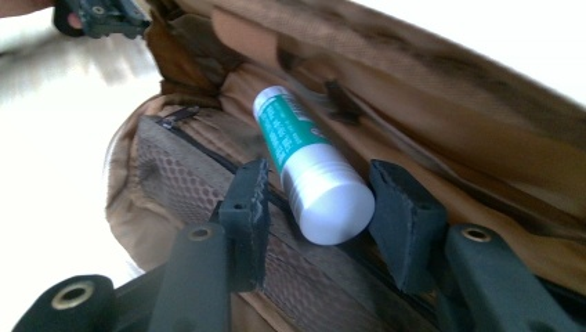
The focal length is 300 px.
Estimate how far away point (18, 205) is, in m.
0.186
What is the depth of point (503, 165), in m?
0.076
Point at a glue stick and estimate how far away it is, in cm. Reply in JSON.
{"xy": [328, 192], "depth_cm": 8.1}
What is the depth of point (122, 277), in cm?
15.4
